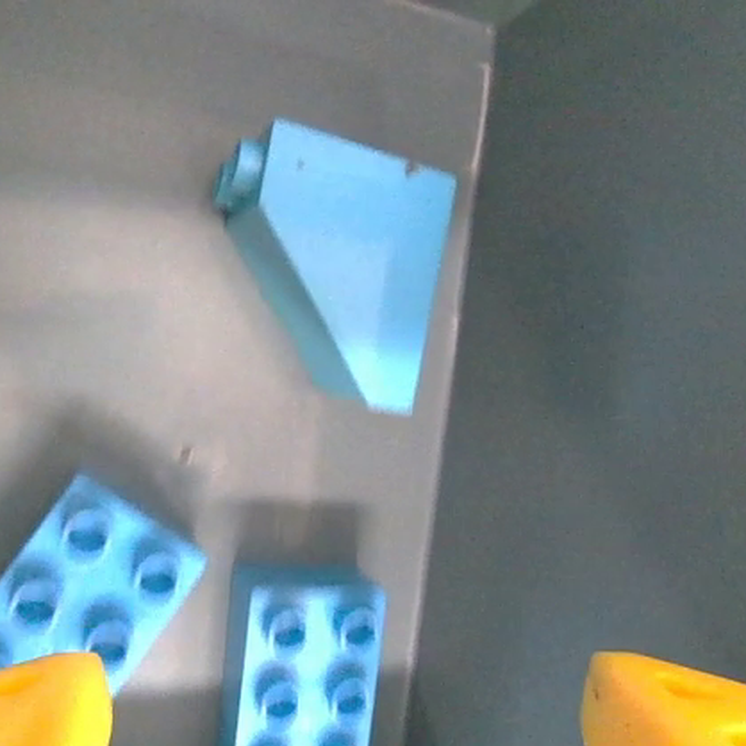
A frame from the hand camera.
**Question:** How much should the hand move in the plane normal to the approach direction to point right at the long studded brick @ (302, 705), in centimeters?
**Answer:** 0.9 cm left and 4.9 cm down.

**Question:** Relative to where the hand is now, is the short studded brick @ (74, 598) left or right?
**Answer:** Left.

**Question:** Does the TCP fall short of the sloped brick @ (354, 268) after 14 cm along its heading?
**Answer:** No.

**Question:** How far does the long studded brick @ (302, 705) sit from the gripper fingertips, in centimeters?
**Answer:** 6.6 cm.

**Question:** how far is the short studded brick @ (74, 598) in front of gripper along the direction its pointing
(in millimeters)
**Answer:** 39 mm.

